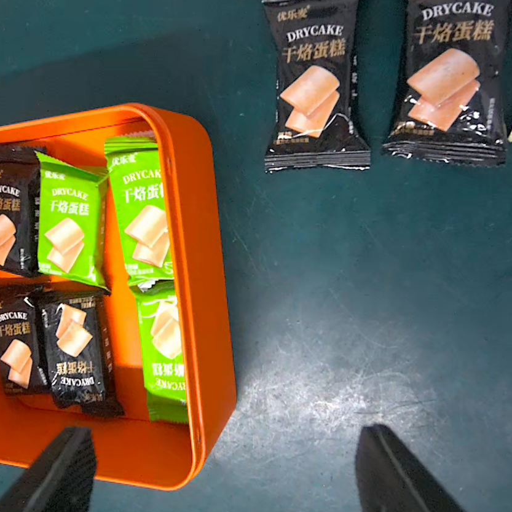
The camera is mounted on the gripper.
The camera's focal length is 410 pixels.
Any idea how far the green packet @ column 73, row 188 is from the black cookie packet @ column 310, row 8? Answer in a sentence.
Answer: That's roughly 17.0 centimeters.
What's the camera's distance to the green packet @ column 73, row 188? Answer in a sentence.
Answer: Its depth is about 26.6 centimeters.
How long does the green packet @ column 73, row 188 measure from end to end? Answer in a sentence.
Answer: I'd put the green packet @ column 73, row 188 at 6.8 centimeters.
